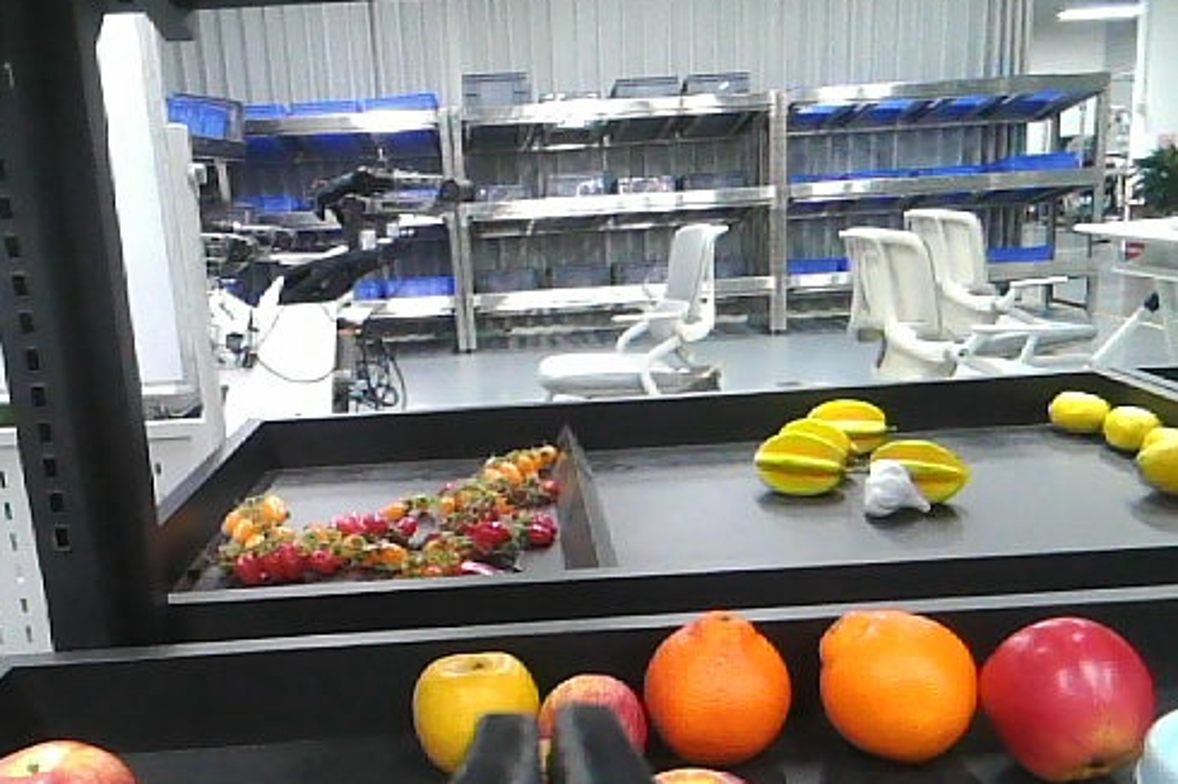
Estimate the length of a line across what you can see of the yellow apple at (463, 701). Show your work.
True span: about 7.7 cm
Edges: (417, 733), (521, 663)
Span in pixels = sqrt((521 - 417)^2 + (733 - 663)^2) = 125 px
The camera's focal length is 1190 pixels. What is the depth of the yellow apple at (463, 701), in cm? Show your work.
Depth = focal length * true span / span in pixels = 1190 * 7.7 / 125 = 73.3 cm
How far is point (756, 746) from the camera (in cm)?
73.4
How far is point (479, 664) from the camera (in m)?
0.76
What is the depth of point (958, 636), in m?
0.81
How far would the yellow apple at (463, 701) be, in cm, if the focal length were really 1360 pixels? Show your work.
Depth = focal length * true span / span in pixels = 1360 * 7.7 / 125 = 83.8 cm
